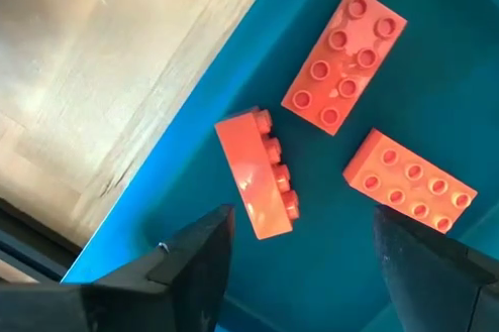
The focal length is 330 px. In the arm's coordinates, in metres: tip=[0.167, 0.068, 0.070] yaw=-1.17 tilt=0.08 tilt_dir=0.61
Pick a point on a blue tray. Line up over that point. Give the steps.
Blue tray: pixel (480, 95)
Where the gripper would land: (299, 158)
Error right in the picture ≈ 0.100 m
Error up in the picture ≈ 0.037 m
Picture right, in the arm's axes = (cos(yaw), sin(yaw)) = (cos(-1.17), sin(-1.17)) = (0.390, -0.921)
Picture up, in the arm's axes = (-sin(yaw), cos(yaw)) = (0.921, 0.390)
Move = error right · picture right + error up · picture up = 0.100 · (0.390, -0.921) + 0.037 · (0.921, 0.390) = (0.073, -0.078) m
Target = tip + move = (0.167, 0.068) + (0.073, -0.078) = (0.240, -0.010) m
Length of the move = √(0.073² + (-0.078)²) = 0.107 m
Lined up to begin with (within 0.02 m)? 0.107 ≥ 0.02, so no
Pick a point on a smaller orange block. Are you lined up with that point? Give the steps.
Smaller orange block: pixel (253, 149)
Where the gripper would land: (299, 158)
Error right in the picture ≈ -0.024 m
Error up in the picture ≈ 0.012 m
Picture right, in the arm's axes = (cos(yaw), sin(yaw)) = (cos(-1.17), sin(-1.17)) = (0.390, -0.921)
Picture up, in the arm's axes = (-sin(yaw), cos(yaw)) = (0.921, 0.390)
Move = error right · picture right + error up · picture up = -0.024 · (0.390, -0.921) + 0.012 · (0.921, 0.390) = (0.002, 0.027) m
Target = tip + move = (0.167, 0.068) + (0.002, 0.027) = (0.169, 0.095) m
Length of the move = √(0.002² + 0.027²) = 0.027 m
Lined up (within 0.02 m)? 0.027 ≥ 0.02, so no
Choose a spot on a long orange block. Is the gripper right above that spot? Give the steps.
Long orange block: pixel (365, 26)
Where the gripper would land: (299, 158)
Error right in the picture ≈ 0.030 m
Error up in the picture ≈ 0.070 m
Picture right, in the arm's axes = (cos(yaw), sin(yaw)) = (cos(-1.17), sin(-1.17)) = (0.390, -0.921)
Picture up, in the arm's axes = (-sin(yaw), cos(yaw)) = (0.921, 0.390)
Move = error right · picture right + error up · picture up = 0.030 · (0.390, -0.921) + 0.070 · (0.921, 0.390) = (0.076, 0.000) m
Target = tip + move = (0.167, 0.068) + (0.076, 0.000) = (0.243, 0.068) m
Length of the move = √(0.076² + 0.000²) = 0.076 m
Lined up (within 0.02 m)? 0.076 ≥ 0.02, so no
